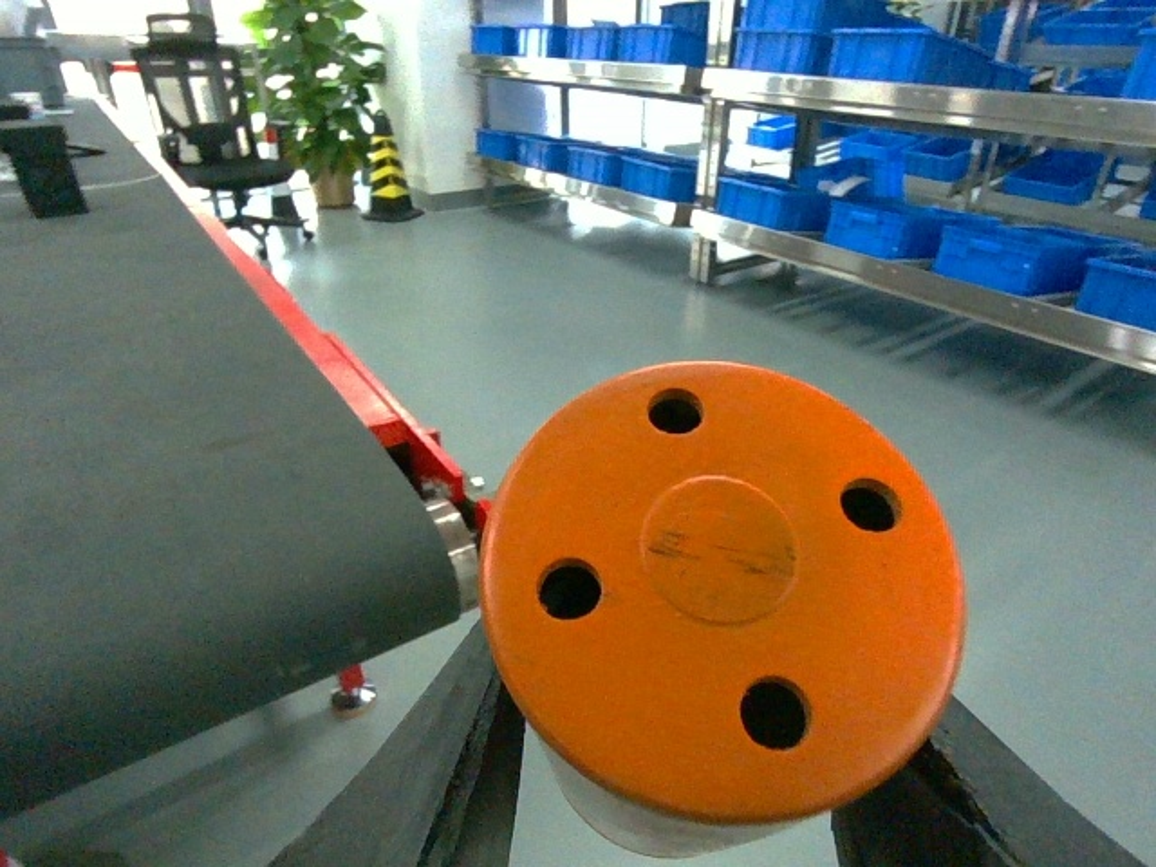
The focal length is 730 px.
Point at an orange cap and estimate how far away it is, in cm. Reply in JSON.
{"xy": [723, 577], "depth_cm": 6.5}
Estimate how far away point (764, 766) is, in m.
0.062
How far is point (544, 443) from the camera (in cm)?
7.1
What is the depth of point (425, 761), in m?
0.067
